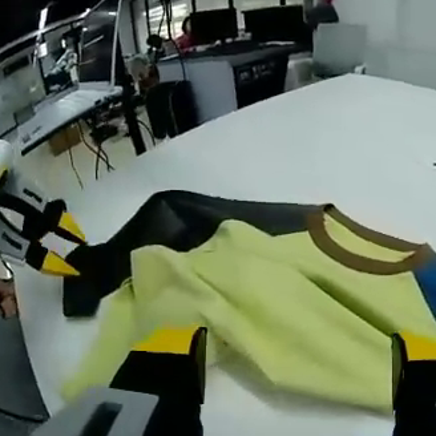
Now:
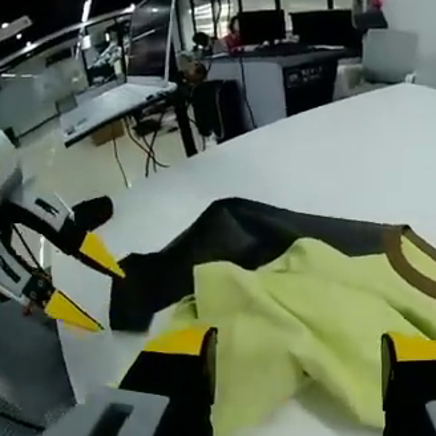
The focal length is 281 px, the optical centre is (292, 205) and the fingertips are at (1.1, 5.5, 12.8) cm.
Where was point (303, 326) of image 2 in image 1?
[222, 298]
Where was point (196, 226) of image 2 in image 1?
[137, 218]
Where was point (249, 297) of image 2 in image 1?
[176, 274]
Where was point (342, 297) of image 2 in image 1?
[261, 271]
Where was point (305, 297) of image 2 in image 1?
[226, 272]
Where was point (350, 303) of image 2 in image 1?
[268, 277]
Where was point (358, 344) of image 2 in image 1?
[275, 314]
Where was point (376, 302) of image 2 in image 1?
[296, 276]
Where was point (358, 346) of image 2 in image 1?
[275, 315]
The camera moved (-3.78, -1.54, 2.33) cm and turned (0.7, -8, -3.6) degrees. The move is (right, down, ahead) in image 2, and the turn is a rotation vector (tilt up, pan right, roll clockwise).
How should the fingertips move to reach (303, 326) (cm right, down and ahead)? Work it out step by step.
In image 1: (222, 298)
Lens distortion: too large to triangulate
Depth: about 17.6 cm
Right of the camera: about 0.7 cm
Down from the camera: about 8.1 cm
From the fingertips = (right, down, depth) - fingertips = (0.7, 8.1, 17.6) - (1.1, 5.5, 12.8) = (-0.4, 2.6, 4.8) cm
Between the fingers? no
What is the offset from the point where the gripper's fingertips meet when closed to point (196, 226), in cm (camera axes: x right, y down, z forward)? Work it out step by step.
In image 1: (137, 218)
Lens distortion: too large to triangulate
Depth: about 31.8 cm
Right of the camera: about -11.5 cm
Down from the camera: about 2.5 cm
From the fingertips = (right, down, depth) - fingertips = (-11.5, 2.5, 31.8) - (1.1, 5.5, 12.8) = (-12.6, -3.0, 19.0) cm
Between the fingers? no
